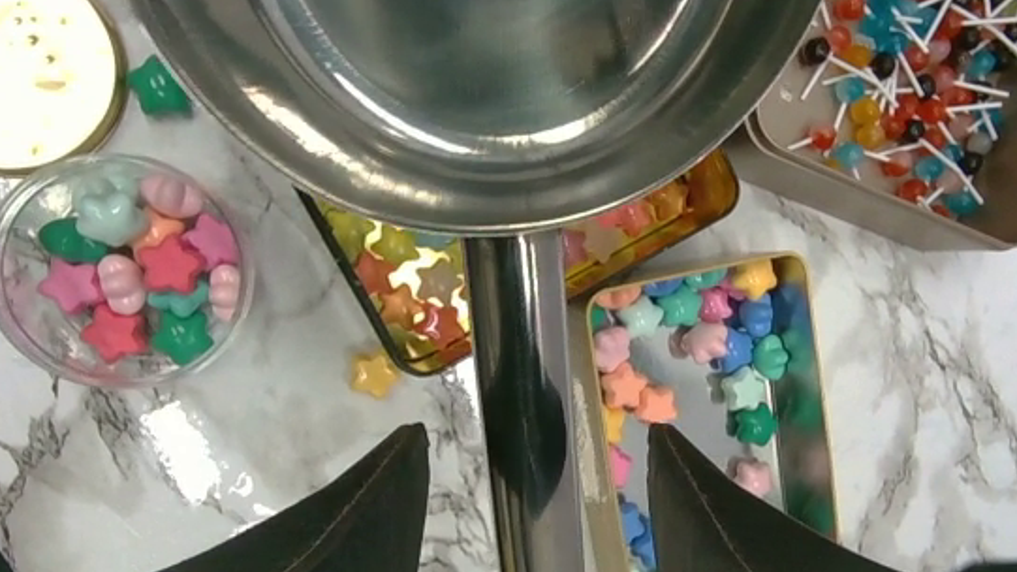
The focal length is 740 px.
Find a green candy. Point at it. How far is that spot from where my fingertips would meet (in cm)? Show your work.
Where the fingertips would meet: pixel (537, 442), depth: about 14.9 cm
Green candy: pixel (62, 241), depth: about 27.7 cm
Ahead = object depth - fingertip depth = 27.7 - 14.9 = 12.8 cm
Right of the fingertips: about -18.5 cm
Down from the fingertips: about -5.9 cm
Straight-line distance = sqrt(ahead^2 + right^2 + down^2) = sqrt(12.8^2 + (-18.5)^2 + (-5.9)^2) = 23.3 cm
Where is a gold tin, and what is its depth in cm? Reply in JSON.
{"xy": [797, 452], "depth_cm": 39.5}
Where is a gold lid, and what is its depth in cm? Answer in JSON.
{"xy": [42, 63], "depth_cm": 27.9}
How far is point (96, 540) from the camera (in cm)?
31.4
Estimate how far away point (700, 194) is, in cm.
34.0
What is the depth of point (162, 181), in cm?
29.2
